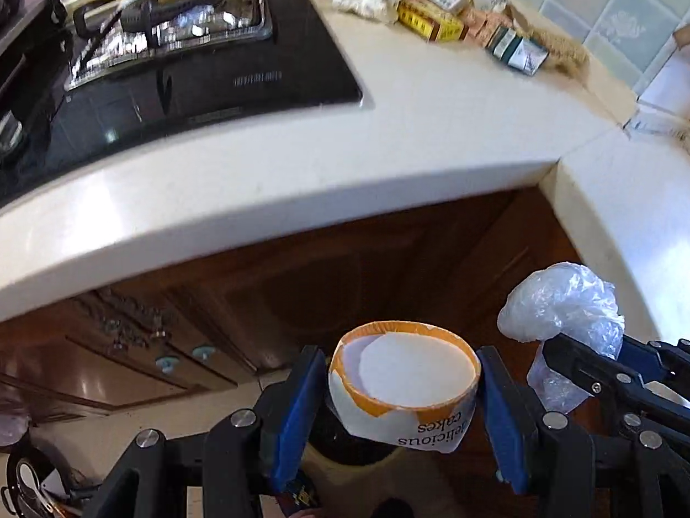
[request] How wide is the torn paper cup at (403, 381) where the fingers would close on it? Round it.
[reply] 4 cm
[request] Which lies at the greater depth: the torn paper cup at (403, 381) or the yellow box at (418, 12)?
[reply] the yellow box
